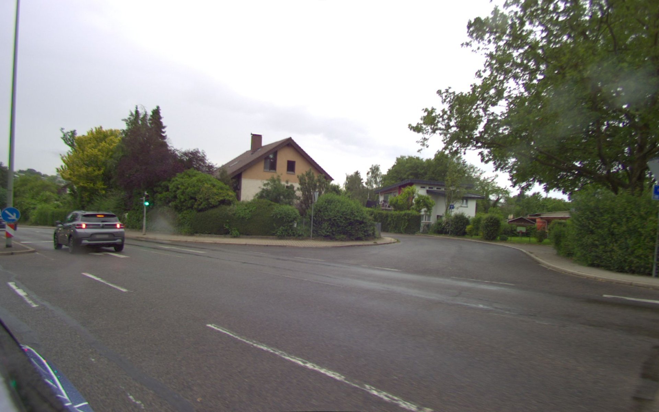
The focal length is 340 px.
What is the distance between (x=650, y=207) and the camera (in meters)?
10.1

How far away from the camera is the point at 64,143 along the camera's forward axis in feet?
120

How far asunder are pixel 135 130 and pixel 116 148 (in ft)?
16.4

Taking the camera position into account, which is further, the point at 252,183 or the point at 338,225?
the point at 252,183

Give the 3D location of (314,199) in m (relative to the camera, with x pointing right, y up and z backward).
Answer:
(-0.72, 0.38, -25.00)

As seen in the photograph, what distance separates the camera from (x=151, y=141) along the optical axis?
29877 mm

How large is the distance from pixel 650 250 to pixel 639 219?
922 mm

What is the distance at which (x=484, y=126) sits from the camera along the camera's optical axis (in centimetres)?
1733

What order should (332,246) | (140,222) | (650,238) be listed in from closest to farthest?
(650,238), (332,246), (140,222)

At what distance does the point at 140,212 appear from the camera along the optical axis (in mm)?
28202

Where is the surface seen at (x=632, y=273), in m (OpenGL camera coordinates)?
(9.48, -2.04, -10.54)

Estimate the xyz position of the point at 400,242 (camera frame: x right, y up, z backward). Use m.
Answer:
(5.99, -2.89, -27.02)

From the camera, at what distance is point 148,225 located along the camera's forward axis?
27095mm

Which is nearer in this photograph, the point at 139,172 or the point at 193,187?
the point at 193,187

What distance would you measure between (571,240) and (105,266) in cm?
1822

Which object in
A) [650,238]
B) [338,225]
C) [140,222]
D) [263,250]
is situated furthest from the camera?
[140,222]

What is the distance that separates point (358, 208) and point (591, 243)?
12897 mm

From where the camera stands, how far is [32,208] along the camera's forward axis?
63527 millimetres

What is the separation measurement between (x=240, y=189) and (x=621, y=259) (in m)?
28.9

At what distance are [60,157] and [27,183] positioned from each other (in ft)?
156

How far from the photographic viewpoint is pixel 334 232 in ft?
70.3

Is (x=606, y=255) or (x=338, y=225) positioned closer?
(x=606, y=255)

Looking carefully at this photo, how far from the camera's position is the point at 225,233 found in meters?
21.6
